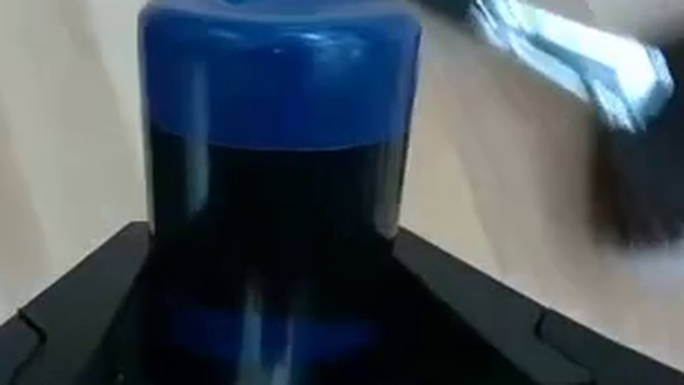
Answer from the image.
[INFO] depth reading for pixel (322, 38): 7.0 cm
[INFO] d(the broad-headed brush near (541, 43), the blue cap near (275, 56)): 13.8 cm
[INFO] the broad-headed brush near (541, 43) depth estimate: 19.4 cm
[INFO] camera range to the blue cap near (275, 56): 7.0 cm
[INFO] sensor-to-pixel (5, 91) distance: 22.8 cm
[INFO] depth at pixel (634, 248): 19.7 cm
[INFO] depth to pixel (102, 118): 22.3 cm
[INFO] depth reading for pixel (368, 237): 8.4 cm
